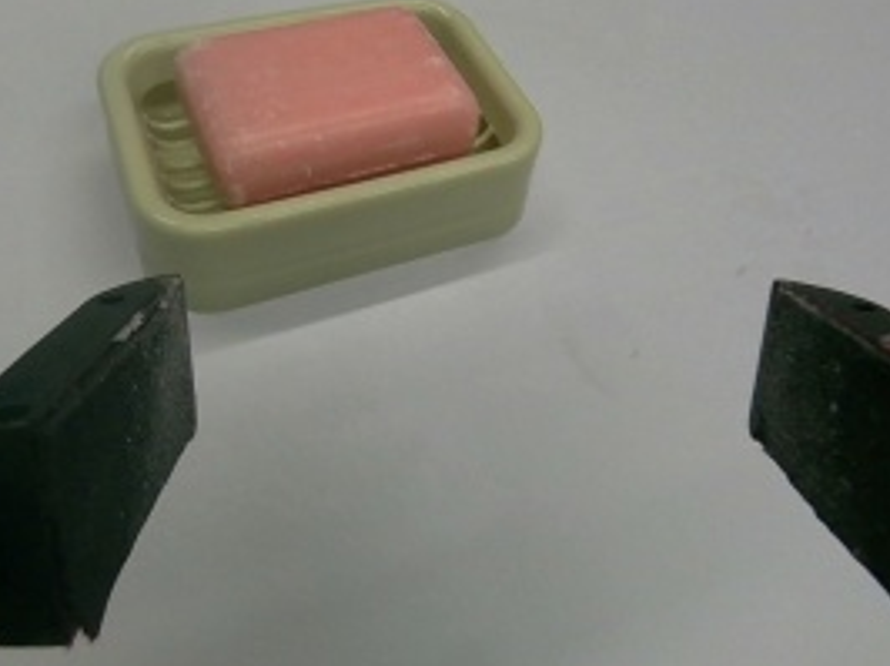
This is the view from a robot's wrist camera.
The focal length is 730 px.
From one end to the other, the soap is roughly 3 inches.
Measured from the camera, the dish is 8 inches away.
